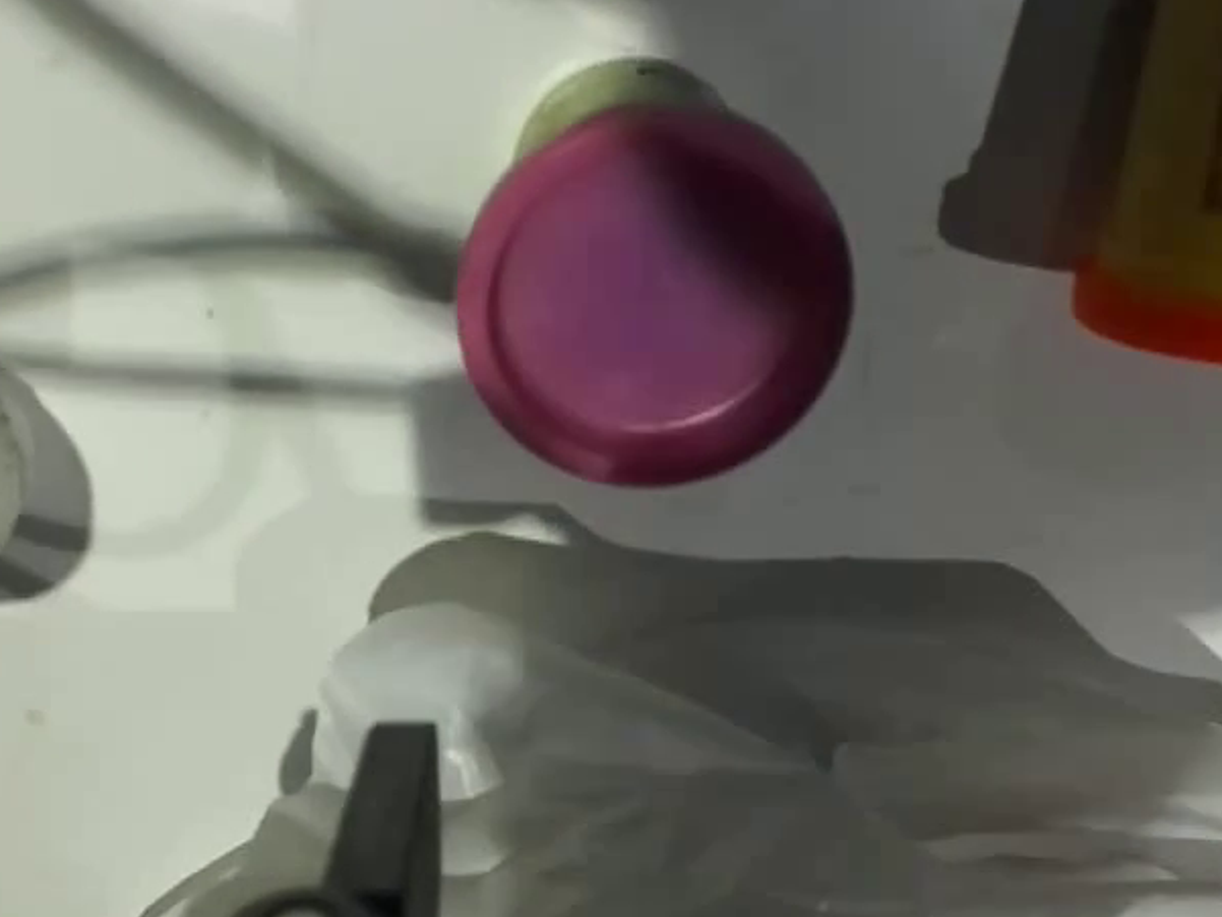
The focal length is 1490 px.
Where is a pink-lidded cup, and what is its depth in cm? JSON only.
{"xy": [659, 261], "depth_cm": 19.1}
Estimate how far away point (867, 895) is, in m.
0.20
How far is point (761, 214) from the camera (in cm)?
18.8
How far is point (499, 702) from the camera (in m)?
0.23
